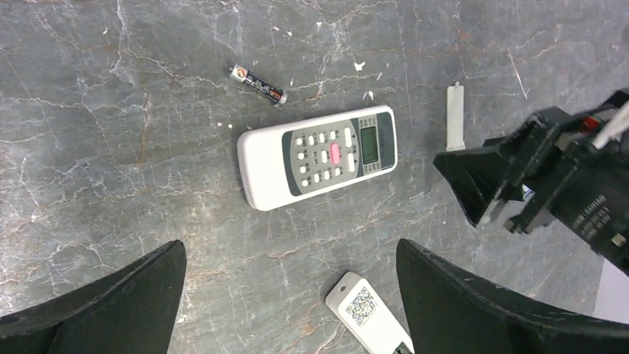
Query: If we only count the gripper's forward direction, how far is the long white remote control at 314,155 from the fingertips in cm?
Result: ~10.9 cm
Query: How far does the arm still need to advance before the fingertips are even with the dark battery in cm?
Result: ~12.6 cm
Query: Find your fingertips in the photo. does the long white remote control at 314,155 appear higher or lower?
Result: higher
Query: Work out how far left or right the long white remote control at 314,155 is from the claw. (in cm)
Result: 1.7 cm to the right
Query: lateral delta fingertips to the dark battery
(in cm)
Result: 3.1 cm to the left
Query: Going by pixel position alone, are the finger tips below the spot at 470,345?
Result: no
